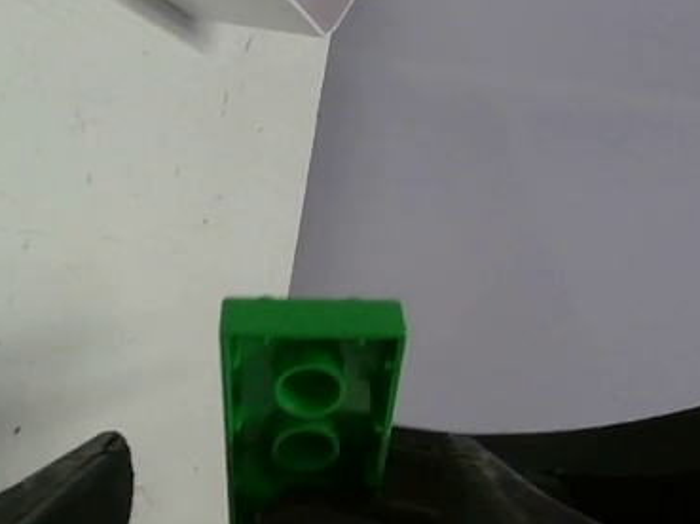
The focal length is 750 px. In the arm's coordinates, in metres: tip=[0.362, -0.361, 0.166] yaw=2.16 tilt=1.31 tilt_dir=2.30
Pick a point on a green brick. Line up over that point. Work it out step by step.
Green brick: at (310, 365)
Going straight down, the gripper lands at: (283, 451)
Offset right in the image ~ 0.000 m
Offset up in the image ~ 0.025 m
Image right, in the arm's axes = (cos(yaw), sin(yaw)) = (cos(2.16), sin(2.16)) = (-0.556, 0.831)
Image up, in the arm's axes = (-sin(yaw), cos(yaw)) = (-0.831, -0.556)
Move = offset right * image right + offset up * image up = 0.000 * (-0.556, 0.831) + 0.025 * (-0.831, -0.556) = (-0.021, -0.014) m
Goal = tip + move = (0.362, -0.361) + (-0.021, -0.014) = (0.341, -0.375) m
Distance to move = sqrt((-0.021)**2 + (-0.014)**2) = 0.025 m
Lined up already (within 0.02 m)? 0.025 >= 0.02, so no
